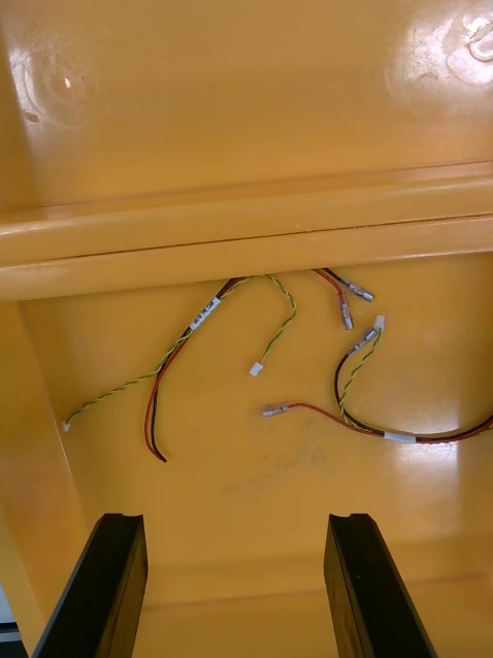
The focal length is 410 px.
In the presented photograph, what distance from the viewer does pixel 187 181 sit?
212 millimetres

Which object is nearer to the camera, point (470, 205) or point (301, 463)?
point (470, 205)

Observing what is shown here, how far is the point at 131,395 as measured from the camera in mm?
252

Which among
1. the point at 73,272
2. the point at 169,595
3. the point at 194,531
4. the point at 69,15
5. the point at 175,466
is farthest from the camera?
the point at 169,595

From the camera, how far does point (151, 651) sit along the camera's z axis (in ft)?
0.950

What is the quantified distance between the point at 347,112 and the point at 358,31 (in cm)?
3.5

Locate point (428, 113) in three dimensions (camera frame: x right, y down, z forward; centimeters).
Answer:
(9.3, -11.0, 20.8)

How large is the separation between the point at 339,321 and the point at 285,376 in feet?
0.156

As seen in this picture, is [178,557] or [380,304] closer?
[380,304]

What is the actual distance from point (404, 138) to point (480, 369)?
0.149 m

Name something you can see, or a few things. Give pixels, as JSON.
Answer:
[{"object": "cables", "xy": [176, 348]}]

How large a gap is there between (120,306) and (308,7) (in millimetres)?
177

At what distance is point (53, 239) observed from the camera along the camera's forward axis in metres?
0.157

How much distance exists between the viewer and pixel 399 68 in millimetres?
200

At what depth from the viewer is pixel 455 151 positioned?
0.215 meters

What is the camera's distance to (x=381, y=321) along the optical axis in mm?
242

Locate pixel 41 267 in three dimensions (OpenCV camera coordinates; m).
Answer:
(-0.082, -0.025, 0.160)

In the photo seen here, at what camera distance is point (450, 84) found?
20.4 centimetres
